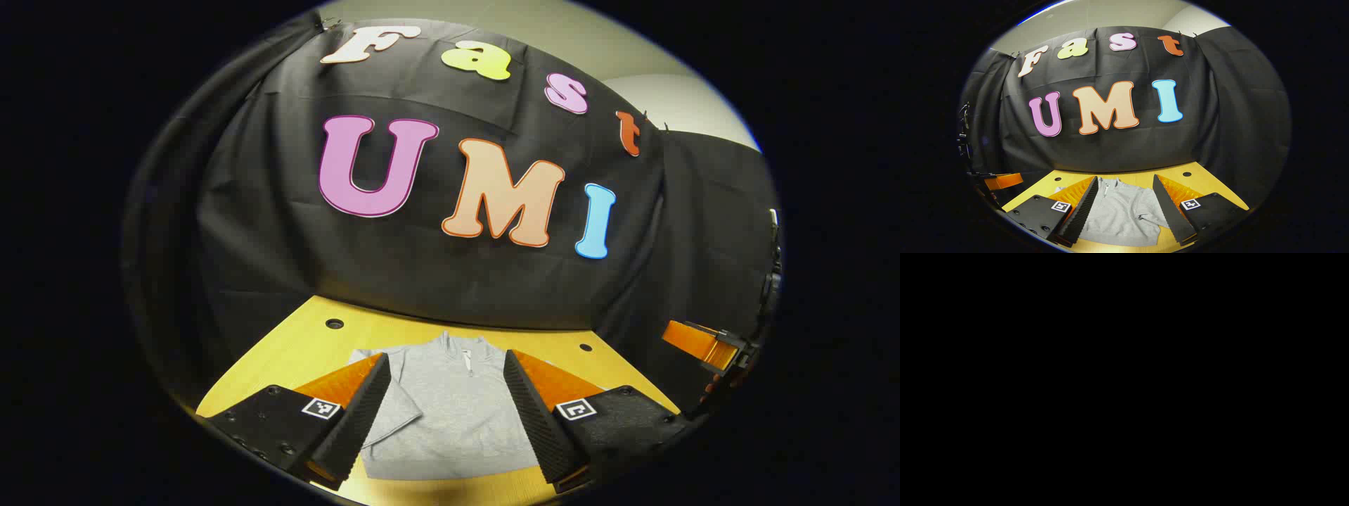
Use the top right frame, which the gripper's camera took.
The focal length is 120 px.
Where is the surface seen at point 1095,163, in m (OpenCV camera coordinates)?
(-0.185, 0.248, 0.675)

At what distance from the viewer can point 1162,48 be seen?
0.621m

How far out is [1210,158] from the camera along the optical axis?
70.0 centimetres

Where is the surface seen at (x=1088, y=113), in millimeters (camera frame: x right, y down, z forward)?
(-207, -104, 614)

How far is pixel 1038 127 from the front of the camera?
1.914 ft

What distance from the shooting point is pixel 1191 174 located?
0.540 meters

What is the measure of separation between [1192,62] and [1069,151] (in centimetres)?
122.1

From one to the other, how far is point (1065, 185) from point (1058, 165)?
19.8 cm

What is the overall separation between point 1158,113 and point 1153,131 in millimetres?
128

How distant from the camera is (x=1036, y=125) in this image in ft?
1.881

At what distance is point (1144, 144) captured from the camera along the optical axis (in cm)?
65.7

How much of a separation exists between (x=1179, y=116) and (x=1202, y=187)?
0.501 meters

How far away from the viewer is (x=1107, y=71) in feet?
1.987

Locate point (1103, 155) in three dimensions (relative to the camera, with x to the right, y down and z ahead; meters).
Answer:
(-0.132, 0.184, 0.665)

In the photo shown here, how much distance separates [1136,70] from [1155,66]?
144 millimetres

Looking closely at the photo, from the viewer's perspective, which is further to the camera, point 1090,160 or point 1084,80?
point 1090,160

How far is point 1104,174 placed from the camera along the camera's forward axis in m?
0.690

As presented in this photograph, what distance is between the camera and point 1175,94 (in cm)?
65.1

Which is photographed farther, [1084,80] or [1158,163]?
[1158,163]

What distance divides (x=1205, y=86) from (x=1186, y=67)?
0.241m
